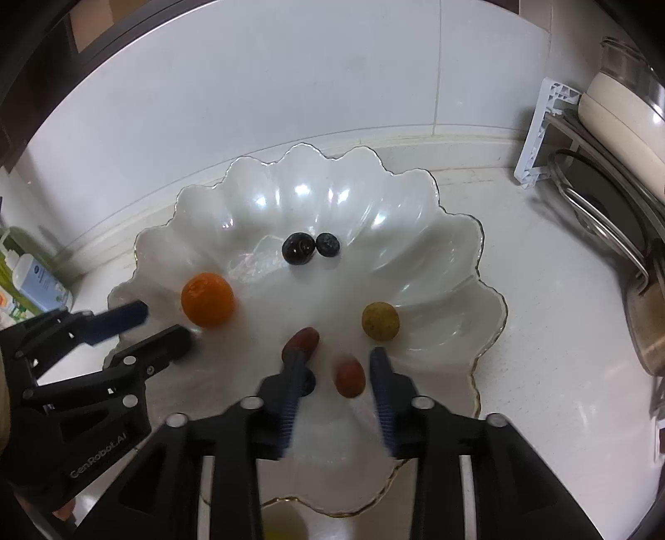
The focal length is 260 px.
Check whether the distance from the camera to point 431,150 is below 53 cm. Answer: yep
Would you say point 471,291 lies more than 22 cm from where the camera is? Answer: nope
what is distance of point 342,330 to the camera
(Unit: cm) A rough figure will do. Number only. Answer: 18
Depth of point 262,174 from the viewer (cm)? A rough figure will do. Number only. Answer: 22
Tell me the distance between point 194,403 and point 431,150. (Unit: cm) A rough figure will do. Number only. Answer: 35
